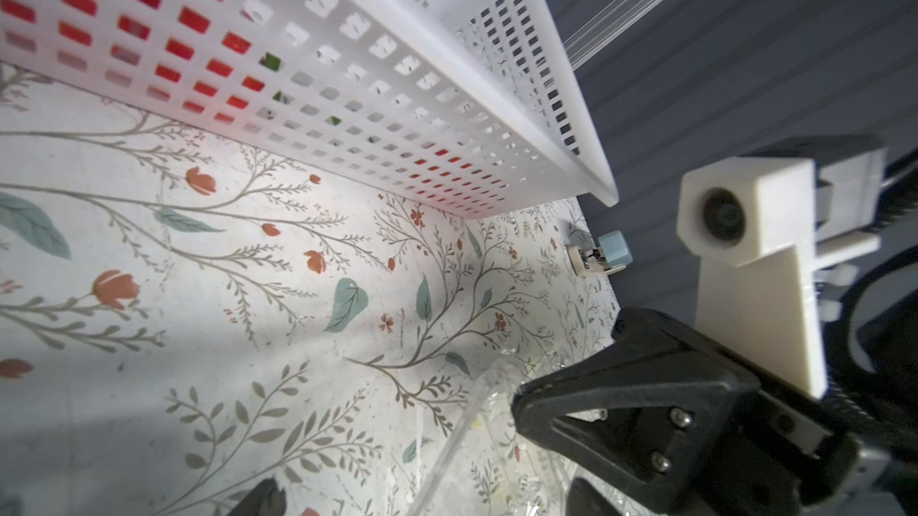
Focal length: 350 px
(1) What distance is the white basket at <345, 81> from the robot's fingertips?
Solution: 124 mm
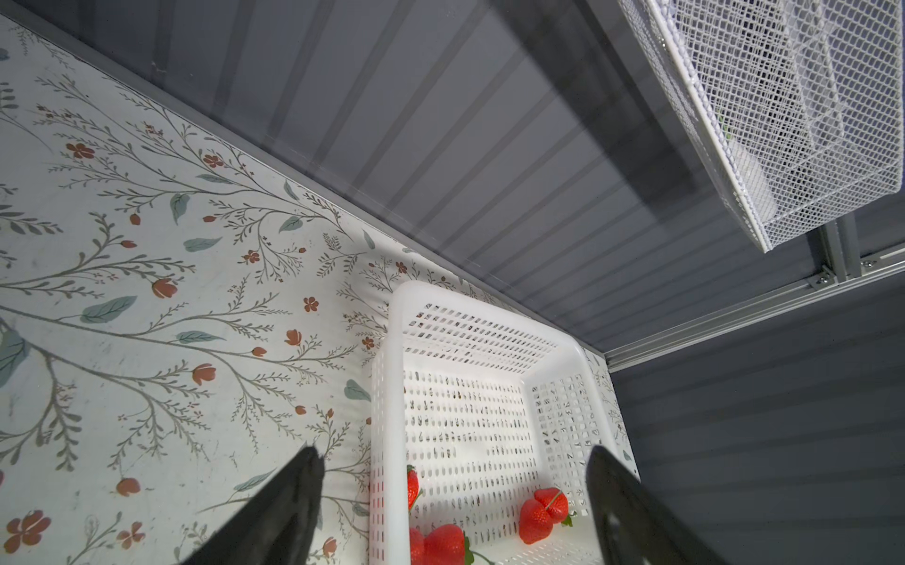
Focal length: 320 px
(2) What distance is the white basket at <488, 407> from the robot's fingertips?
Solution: 370 mm
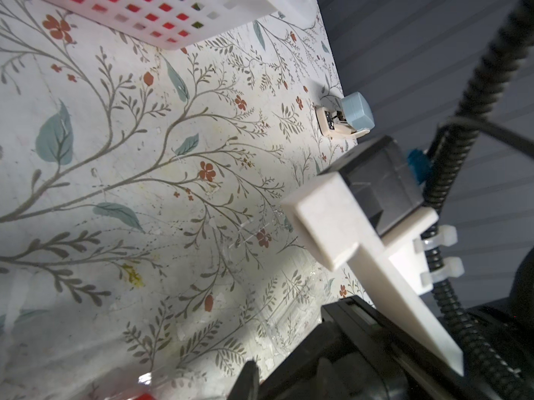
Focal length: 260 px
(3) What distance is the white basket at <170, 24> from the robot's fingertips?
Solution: 189 mm
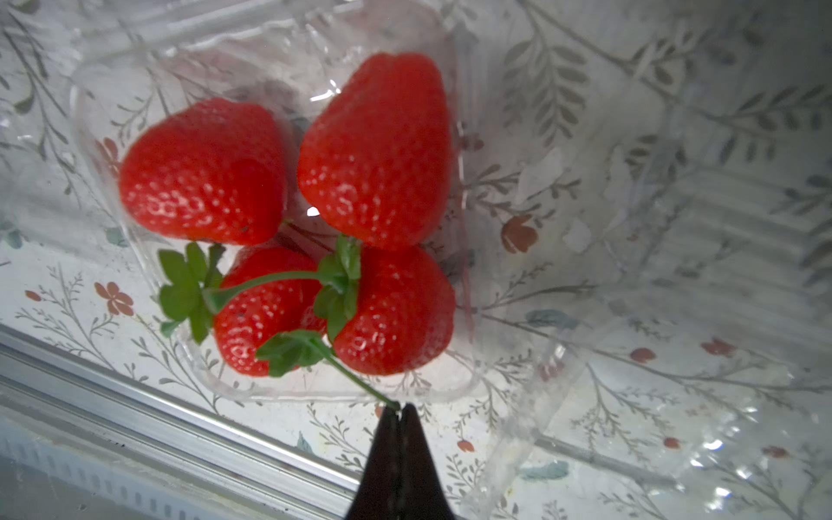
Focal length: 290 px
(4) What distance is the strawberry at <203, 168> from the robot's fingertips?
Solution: 90 mm
